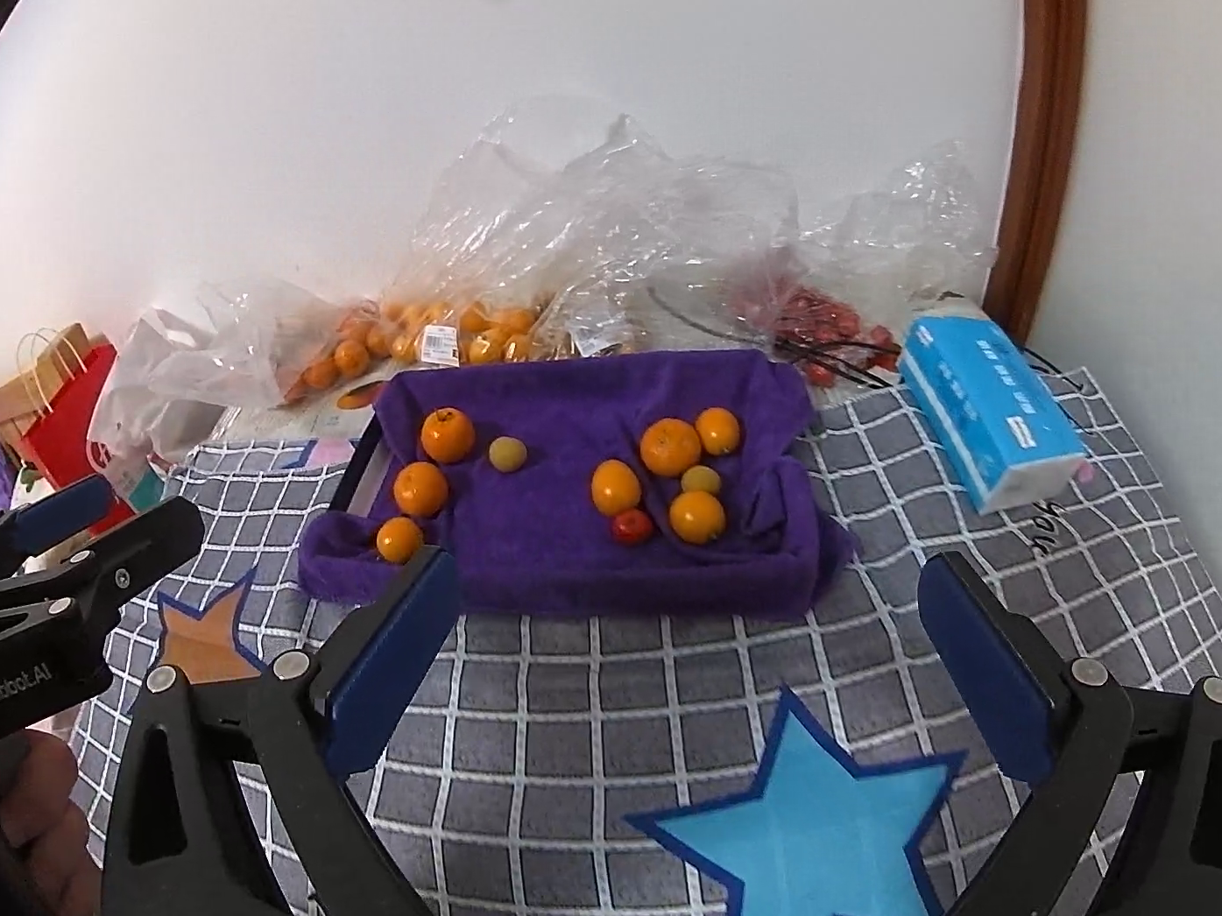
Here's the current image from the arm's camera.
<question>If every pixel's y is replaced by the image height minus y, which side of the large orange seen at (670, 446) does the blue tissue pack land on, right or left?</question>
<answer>Right.</answer>
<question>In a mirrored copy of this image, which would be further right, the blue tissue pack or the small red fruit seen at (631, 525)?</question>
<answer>The small red fruit.</answer>
